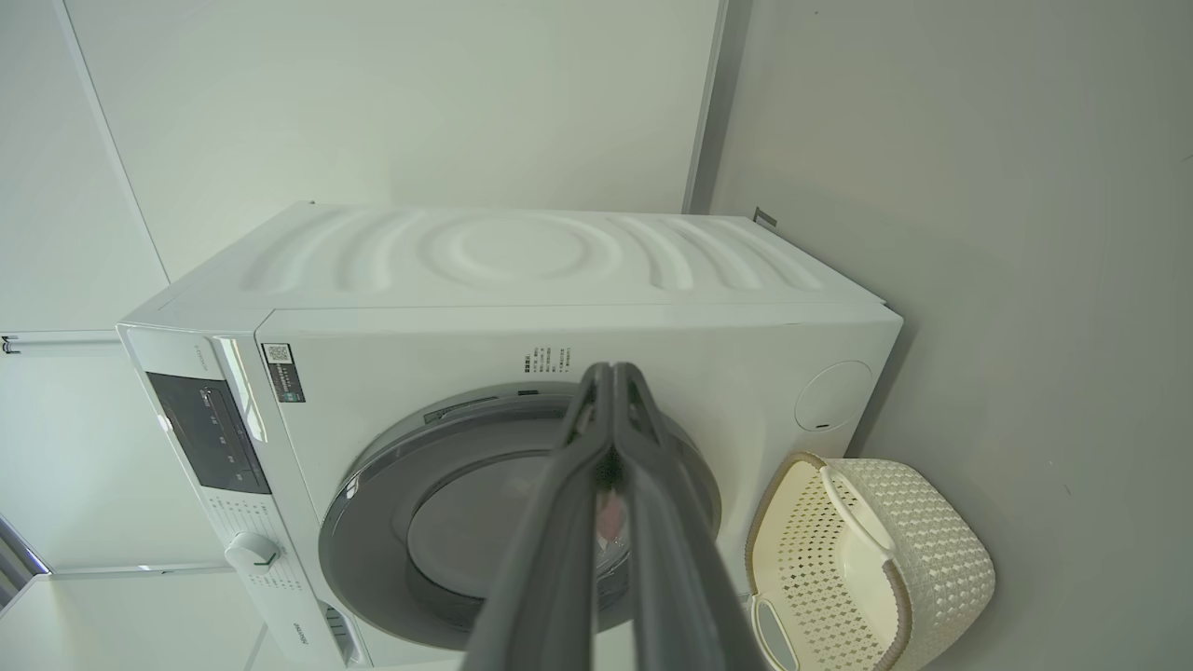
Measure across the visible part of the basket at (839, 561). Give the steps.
Physical size ≈ 28.1 cm
Endpoints: (747, 561), (992, 561)
Size in pixels = 992 - 747 = 245 px
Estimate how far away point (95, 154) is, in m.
0.765
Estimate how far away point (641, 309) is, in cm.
47.9
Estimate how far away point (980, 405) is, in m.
0.446
